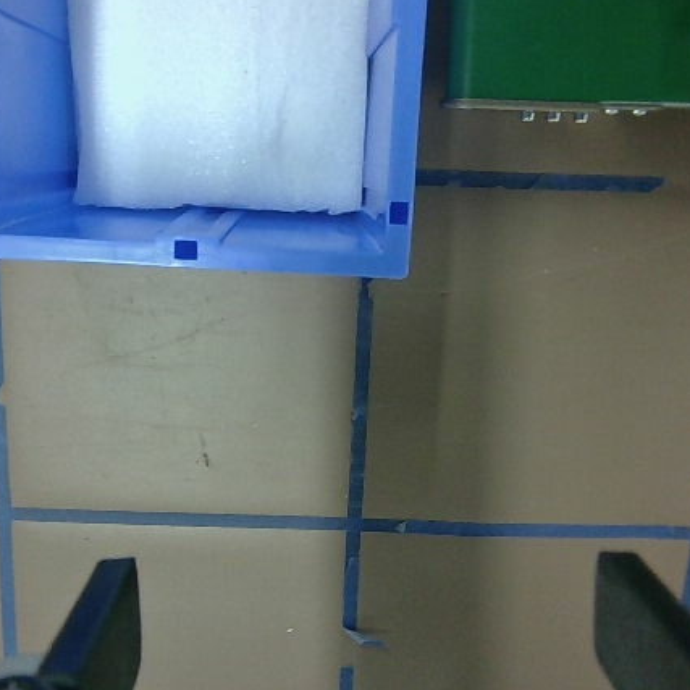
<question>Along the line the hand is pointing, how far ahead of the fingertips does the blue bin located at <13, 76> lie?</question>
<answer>20.9 cm</answer>
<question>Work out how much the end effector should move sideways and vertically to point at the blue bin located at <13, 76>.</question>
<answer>15.1 cm to the left; 14.3 cm up</answer>
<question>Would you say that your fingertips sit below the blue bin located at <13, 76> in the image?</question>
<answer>yes</answer>
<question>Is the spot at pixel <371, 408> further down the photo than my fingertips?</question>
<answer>no</answer>
